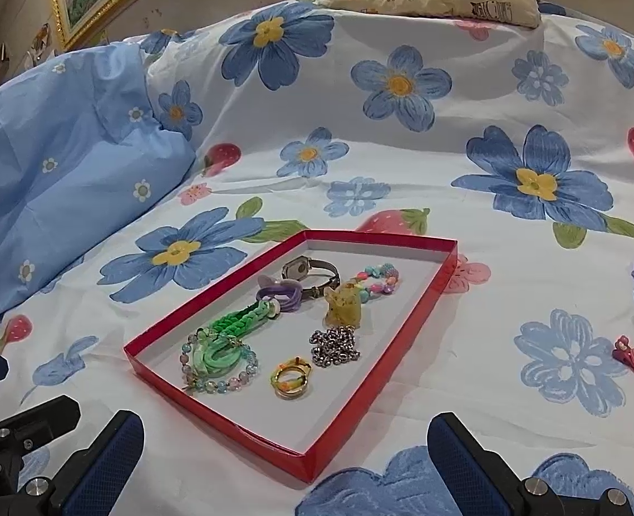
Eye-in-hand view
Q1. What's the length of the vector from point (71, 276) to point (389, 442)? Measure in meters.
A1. 0.60 m

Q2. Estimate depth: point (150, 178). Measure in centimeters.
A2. 71 cm

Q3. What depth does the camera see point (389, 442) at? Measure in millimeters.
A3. 173 mm

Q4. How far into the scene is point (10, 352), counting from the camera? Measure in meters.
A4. 0.32 m

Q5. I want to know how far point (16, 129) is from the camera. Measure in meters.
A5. 0.55 m

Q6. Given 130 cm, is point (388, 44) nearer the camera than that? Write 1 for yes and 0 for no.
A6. 1

